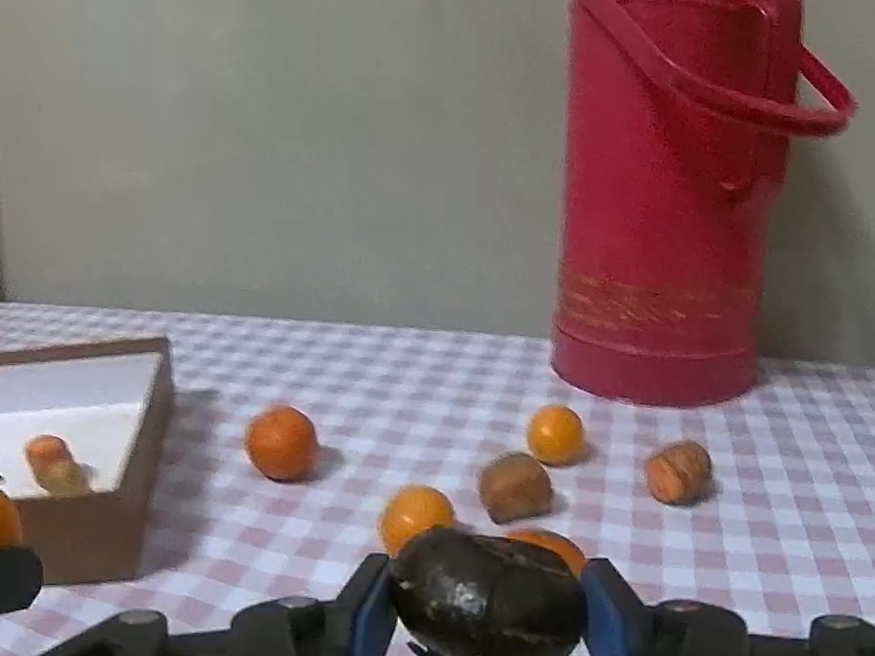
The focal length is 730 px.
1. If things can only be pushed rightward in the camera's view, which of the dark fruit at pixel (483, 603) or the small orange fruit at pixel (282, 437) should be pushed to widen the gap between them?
The dark fruit.
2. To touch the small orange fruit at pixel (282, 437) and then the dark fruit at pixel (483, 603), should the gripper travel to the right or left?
Right.
